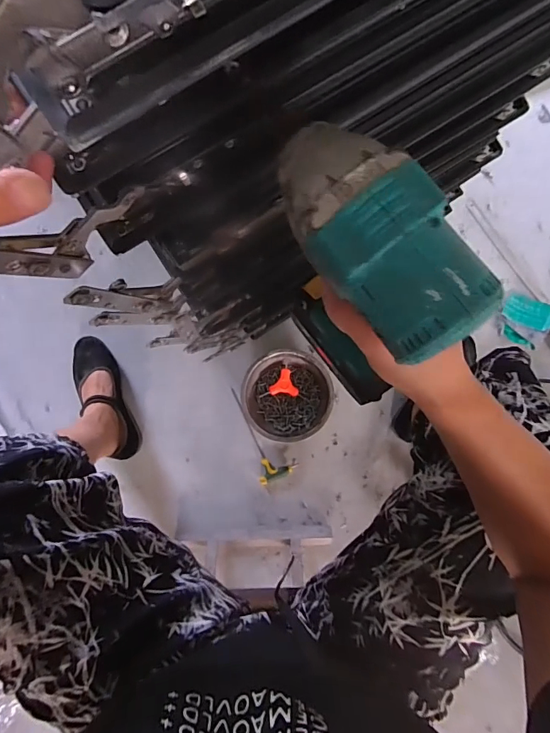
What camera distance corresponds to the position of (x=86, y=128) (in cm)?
15.8

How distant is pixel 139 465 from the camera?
2.809ft

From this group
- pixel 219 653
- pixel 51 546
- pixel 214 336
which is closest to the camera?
pixel 51 546

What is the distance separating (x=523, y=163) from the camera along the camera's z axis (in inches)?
36.99

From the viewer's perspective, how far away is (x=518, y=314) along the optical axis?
0.903m

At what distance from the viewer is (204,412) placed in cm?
88.0

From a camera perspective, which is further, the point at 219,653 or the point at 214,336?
the point at 214,336

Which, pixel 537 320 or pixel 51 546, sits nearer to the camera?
pixel 51 546

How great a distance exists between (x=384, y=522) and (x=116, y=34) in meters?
0.472

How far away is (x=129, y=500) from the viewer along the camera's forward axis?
33.19 inches

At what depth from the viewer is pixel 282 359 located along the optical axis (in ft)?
2.800

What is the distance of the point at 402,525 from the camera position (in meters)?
0.436

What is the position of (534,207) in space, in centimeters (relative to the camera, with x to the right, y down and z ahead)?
(58.7, -35.9, 93.9)

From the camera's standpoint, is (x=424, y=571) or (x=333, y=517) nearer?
(x=424, y=571)

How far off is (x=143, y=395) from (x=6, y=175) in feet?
2.377

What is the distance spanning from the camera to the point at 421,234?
0.174 metres

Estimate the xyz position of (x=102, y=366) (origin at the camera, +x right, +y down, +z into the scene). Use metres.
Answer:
(-0.340, 0.001, 0.820)

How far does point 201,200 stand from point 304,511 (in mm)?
717

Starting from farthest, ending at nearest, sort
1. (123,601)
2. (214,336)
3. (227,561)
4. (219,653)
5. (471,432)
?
(227,561) > (214,336) > (219,653) > (123,601) > (471,432)

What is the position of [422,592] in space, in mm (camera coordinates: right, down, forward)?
(142, 217, 398)

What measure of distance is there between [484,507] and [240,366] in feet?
2.026

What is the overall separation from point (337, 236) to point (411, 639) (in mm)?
413

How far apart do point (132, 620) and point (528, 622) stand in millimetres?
368
